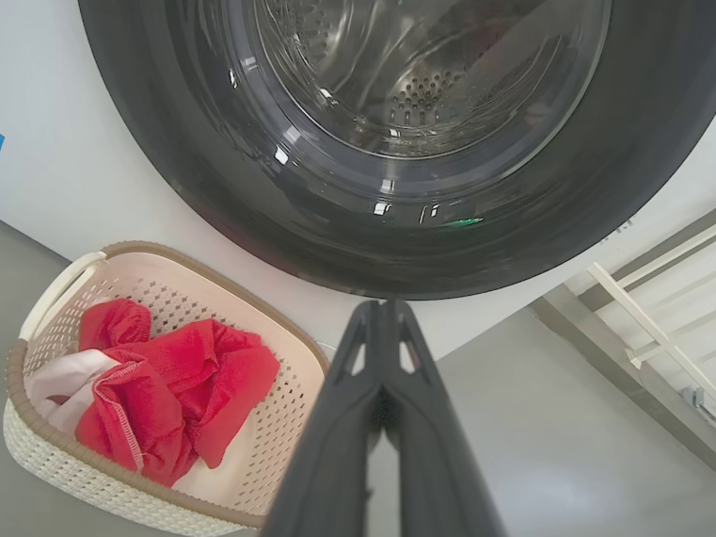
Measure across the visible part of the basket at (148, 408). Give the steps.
Physical size ≈ 23.5 cm
Edges: (106, 509), (208, 269)
Apparent size = √((208 − 106)² + (509 − 269)²) = 261 px
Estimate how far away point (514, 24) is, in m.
0.37
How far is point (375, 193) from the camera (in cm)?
45.5
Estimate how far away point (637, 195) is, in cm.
37.8
